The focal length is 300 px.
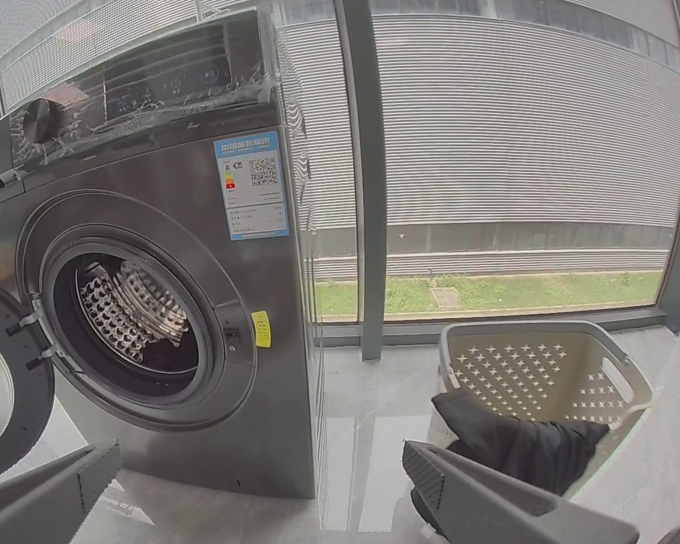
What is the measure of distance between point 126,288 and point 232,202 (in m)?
0.43

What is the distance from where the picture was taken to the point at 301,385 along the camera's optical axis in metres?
0.42

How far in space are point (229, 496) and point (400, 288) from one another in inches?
33.18

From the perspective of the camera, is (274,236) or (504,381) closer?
(274,236)

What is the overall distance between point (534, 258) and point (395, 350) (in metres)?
0.61

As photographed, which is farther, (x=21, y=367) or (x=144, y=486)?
(x=144, y=486)

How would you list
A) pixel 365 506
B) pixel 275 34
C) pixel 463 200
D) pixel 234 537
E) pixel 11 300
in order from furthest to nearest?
pixel 463 200 → pixel 365 506 → pixel 234 537 → pixel 11 300 → pixel 275 34

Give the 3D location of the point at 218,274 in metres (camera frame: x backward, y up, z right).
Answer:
(-0.344, -0.002, -0.144)

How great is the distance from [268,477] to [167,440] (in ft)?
0.73

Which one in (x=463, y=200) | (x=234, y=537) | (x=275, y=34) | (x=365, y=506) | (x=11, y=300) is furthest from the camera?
(x=463, y=200)

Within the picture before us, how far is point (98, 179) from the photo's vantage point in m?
0.28

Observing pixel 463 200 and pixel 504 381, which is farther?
pixel 463 200

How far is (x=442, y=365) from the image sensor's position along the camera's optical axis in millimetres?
519

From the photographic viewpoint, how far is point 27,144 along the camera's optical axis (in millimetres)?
243

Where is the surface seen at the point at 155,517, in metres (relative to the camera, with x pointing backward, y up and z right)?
(-0.473, -0.566, -0.381)

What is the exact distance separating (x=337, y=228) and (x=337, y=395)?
1.708 ft

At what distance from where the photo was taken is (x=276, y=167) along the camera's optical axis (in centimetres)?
29.6

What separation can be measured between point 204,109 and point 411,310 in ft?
3.30

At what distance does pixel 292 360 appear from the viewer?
1.301 ft

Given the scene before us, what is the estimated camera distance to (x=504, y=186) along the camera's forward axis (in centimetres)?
96.5

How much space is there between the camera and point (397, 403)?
2.833 feet

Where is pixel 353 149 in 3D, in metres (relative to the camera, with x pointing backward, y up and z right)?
(-0.877, 0.356, 0.050)

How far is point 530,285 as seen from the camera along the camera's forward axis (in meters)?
1.12
